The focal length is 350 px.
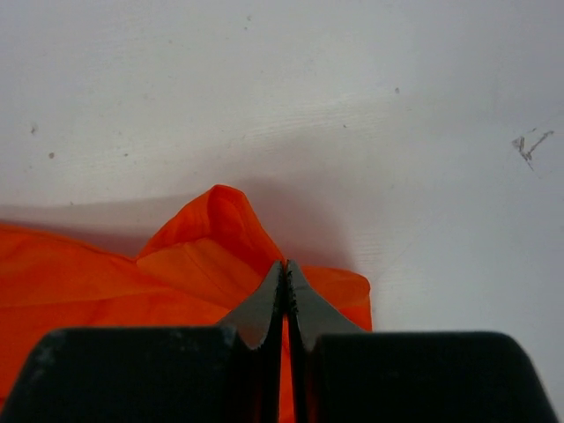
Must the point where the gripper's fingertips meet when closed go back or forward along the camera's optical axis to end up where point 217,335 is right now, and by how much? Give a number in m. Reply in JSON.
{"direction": "back", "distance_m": 0.116}

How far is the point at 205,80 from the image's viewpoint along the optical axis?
0.30m

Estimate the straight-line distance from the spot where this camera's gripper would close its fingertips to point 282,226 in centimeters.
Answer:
18.1

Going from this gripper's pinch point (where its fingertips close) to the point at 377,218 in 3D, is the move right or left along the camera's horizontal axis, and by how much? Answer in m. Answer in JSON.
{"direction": "right", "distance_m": 0.085}

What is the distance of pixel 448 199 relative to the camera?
0.32 m

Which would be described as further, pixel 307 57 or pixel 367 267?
pixel 367 267

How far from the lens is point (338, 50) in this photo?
11.72 inches

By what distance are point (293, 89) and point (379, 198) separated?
126mm

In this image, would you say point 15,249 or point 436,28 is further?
point 15,249

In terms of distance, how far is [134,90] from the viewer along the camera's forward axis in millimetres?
307

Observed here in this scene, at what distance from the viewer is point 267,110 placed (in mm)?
309

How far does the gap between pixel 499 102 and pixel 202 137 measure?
0.27 meters

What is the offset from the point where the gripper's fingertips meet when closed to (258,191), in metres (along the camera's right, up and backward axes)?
(-0.027, 0.042, -0.174)

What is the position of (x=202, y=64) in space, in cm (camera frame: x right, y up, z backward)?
(-7.6, 13.4, -30.2)

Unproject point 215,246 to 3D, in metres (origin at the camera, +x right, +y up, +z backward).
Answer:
(-0.063, -0.025, -0.299)

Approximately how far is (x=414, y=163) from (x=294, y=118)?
11.7cm

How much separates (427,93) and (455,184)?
8.6 centimetres

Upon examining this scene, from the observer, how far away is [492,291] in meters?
0.34

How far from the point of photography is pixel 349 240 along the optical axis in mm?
332

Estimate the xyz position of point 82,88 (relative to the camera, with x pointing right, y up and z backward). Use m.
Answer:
(-0.186, 0.115, -0.308)

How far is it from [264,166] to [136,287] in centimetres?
17.2

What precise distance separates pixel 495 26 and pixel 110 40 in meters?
0.33

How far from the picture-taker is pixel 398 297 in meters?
0.34

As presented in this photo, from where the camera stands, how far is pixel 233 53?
0.983ft

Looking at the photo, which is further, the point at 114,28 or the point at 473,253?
the point at 473,253
